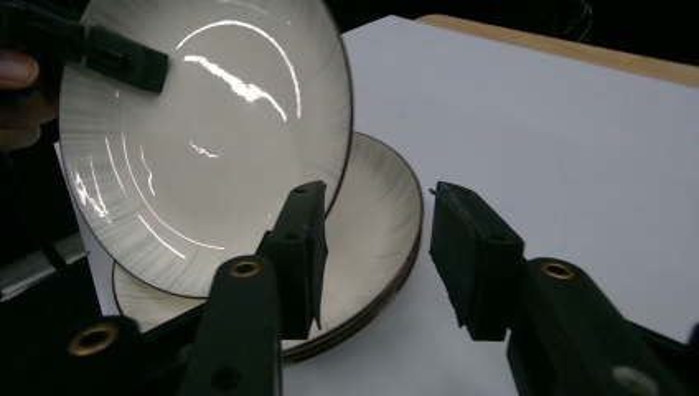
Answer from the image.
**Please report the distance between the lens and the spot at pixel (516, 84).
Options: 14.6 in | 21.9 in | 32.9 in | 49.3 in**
14.6 in

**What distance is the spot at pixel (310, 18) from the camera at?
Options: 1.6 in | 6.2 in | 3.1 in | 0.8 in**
6.2 in

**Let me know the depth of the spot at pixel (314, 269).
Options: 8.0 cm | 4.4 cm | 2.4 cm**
8.0 cm

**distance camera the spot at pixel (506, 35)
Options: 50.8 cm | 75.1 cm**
50.8 cm

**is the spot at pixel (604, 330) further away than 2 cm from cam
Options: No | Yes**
Yes

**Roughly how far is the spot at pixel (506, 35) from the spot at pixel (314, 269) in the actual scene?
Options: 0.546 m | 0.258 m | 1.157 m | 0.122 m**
0.546 m

